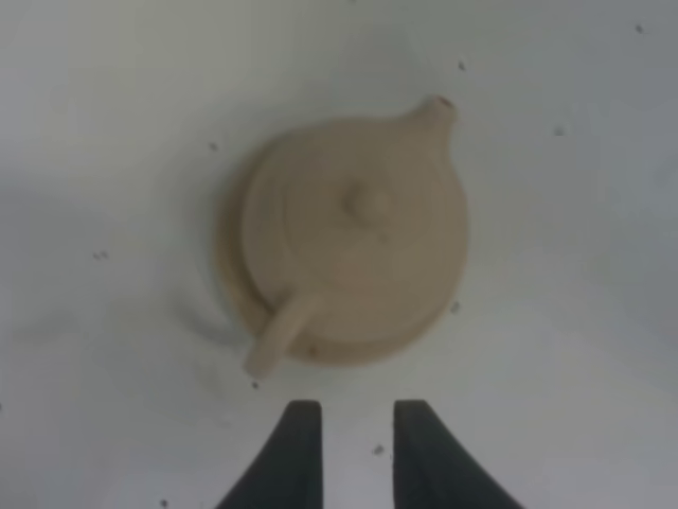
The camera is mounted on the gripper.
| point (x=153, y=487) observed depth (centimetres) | 25.5 |
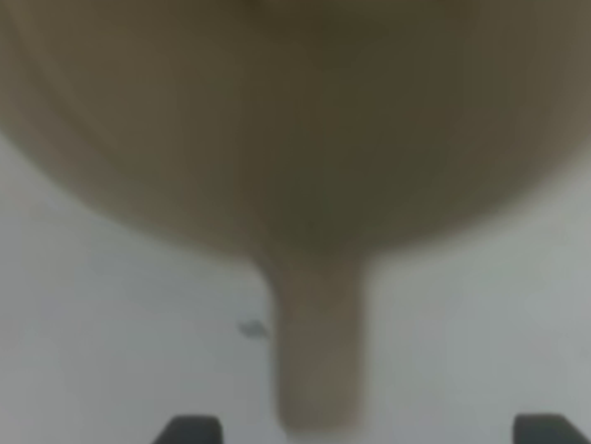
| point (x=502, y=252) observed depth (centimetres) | 18.0 |
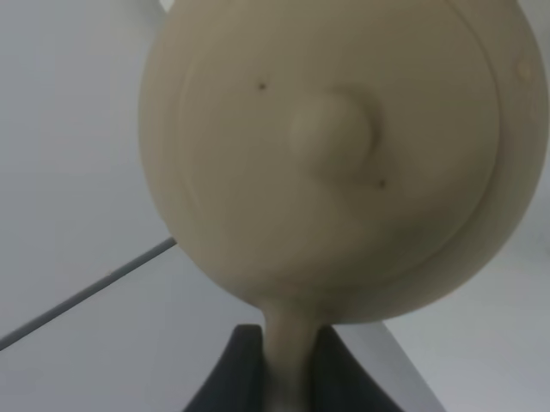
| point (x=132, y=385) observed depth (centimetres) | 28.6 |
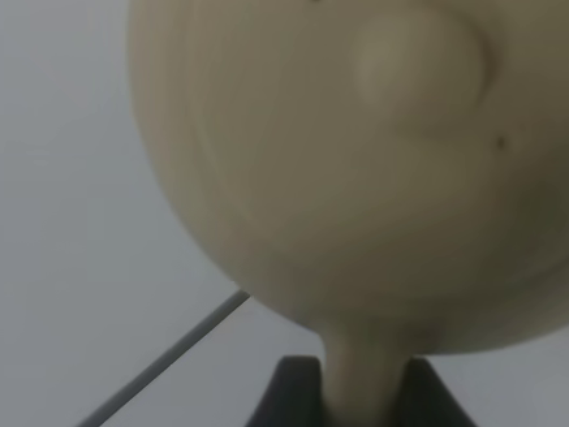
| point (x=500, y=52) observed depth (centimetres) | 9.0 |
